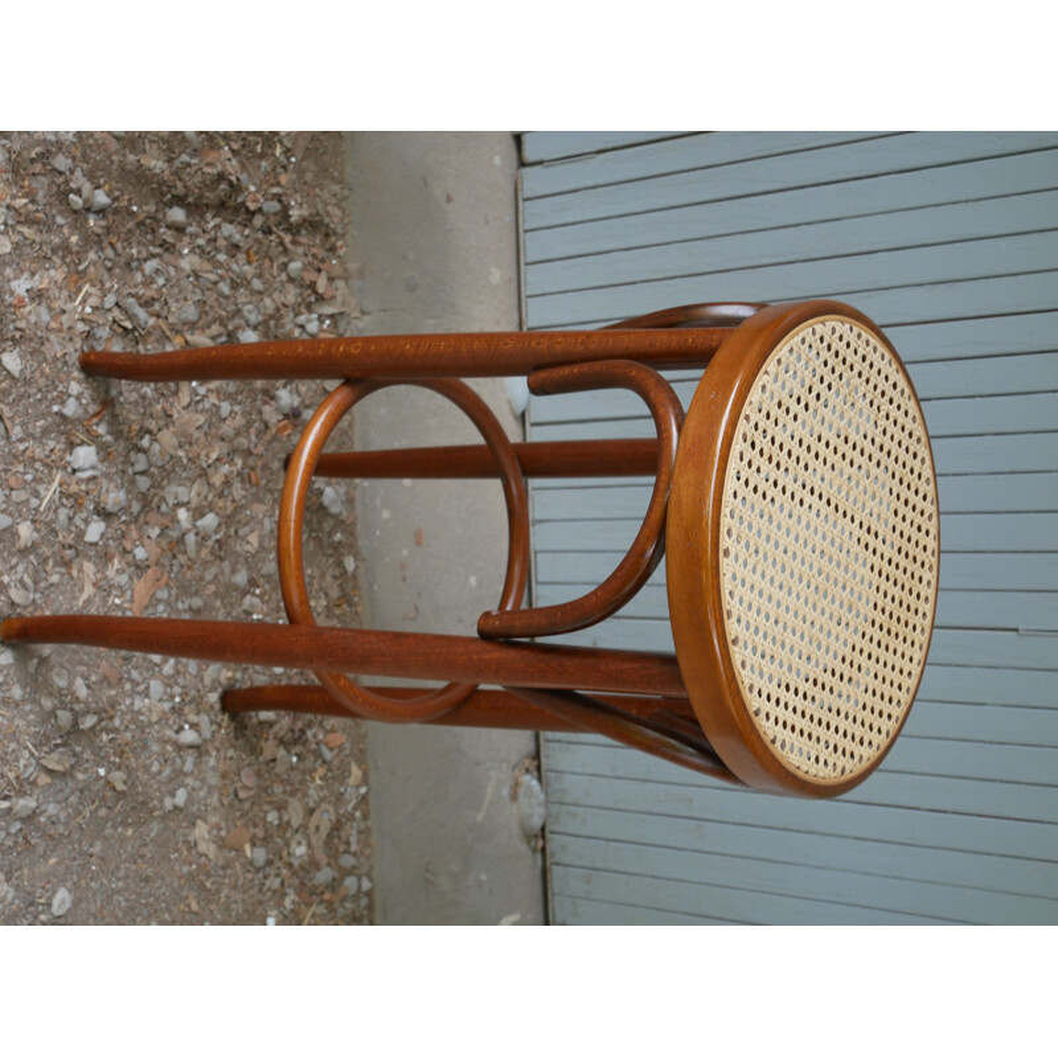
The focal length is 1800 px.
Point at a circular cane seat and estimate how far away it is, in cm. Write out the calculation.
Location: (802, 548)
Opposite edges: (798, 790), (810, 306)
Size in the image = sqrt((810 - 798)^2 + (790 - 306)^2) = 484 px
Physical size ≈ 36.0 cm
Distance = focal length * physical size / size in the image = 1800 * 36.0 / 484 = 133.9 cm
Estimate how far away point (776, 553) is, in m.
1.321
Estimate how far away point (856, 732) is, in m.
1.393
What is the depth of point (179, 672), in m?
1.971
